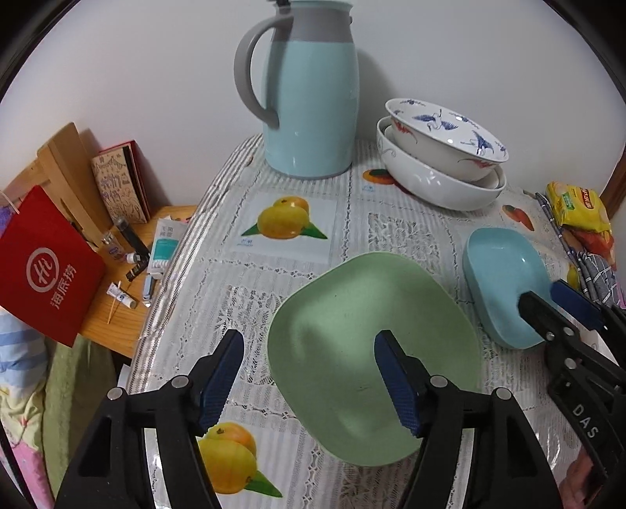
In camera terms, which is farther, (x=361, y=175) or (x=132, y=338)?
(x=132, y=338)

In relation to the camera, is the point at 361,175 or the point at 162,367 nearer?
the point at 162,367

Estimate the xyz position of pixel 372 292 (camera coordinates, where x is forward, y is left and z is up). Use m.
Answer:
(0.189, -0.051, -0.016)

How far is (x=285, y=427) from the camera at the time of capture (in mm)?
151

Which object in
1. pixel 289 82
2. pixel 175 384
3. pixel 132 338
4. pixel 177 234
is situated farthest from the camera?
pixel 177 234

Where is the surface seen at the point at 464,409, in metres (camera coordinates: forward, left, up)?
(0.060, -0.053, -0.047)

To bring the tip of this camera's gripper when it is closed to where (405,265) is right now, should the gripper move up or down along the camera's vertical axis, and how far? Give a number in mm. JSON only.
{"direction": "up", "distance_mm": 40}

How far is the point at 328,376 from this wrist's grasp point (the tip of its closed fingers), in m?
0.05

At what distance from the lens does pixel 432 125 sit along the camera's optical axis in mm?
297

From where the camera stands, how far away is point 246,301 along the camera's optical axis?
0.20m

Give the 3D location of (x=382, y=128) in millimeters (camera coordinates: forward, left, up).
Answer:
(271, -98, 193)

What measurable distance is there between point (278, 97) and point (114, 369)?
30.33 inches

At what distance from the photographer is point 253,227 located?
0.25 metres

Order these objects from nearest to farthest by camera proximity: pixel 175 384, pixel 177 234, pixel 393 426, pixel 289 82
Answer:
1. pixel 175 384
2. pixel 393 426
3. pixel 289 82
4. pixel 177 234

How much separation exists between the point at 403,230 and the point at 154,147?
1.725 ft

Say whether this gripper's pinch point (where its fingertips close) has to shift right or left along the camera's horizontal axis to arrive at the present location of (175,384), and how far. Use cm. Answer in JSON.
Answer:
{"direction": "left", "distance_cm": 4.8}

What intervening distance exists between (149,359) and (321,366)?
0.15 m

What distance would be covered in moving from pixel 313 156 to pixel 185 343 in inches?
9.91

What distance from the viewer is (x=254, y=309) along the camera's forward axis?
0.656 feet

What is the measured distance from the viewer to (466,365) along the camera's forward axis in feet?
0.47

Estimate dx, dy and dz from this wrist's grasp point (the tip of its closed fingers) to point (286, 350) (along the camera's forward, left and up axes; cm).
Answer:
(3.3, 1.6, -2.0)

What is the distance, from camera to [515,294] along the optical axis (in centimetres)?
20.8

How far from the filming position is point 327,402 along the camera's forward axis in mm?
153

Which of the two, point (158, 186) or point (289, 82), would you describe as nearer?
point (289, 82)

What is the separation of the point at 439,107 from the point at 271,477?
19.70 inches

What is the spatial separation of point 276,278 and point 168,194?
1.590 feet

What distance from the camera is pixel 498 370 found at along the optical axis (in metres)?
0.17
